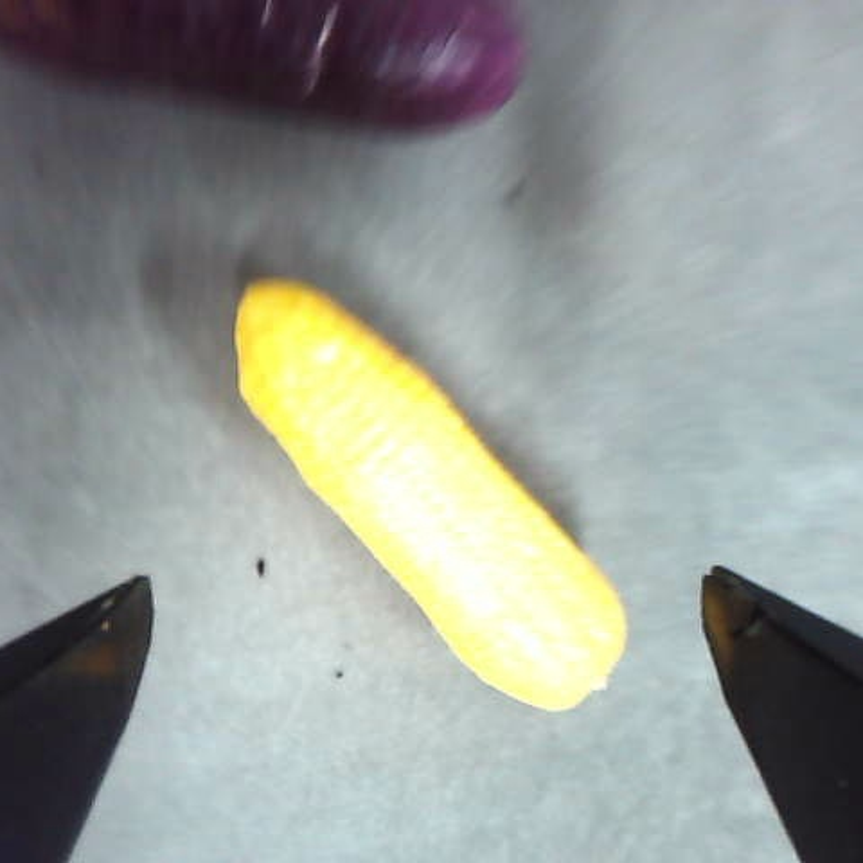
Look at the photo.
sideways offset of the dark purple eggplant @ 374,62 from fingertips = Left 1.2 cm.
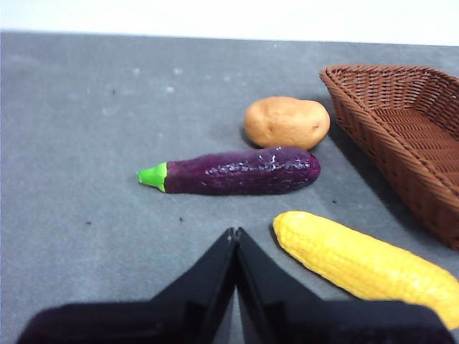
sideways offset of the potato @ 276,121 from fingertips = Right 4.4 cm.
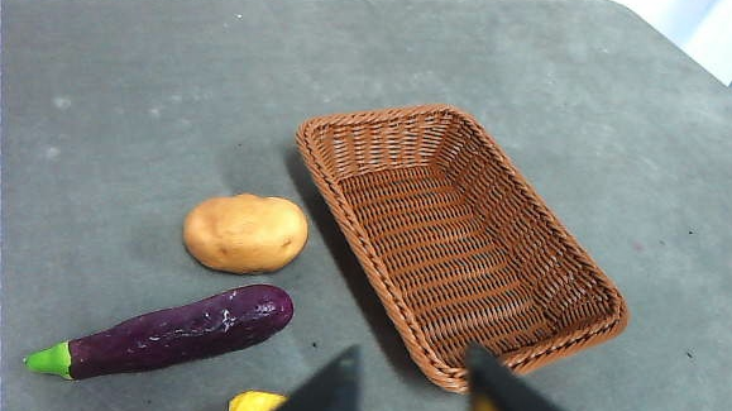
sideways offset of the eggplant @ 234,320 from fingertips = Left 12.5 cm.
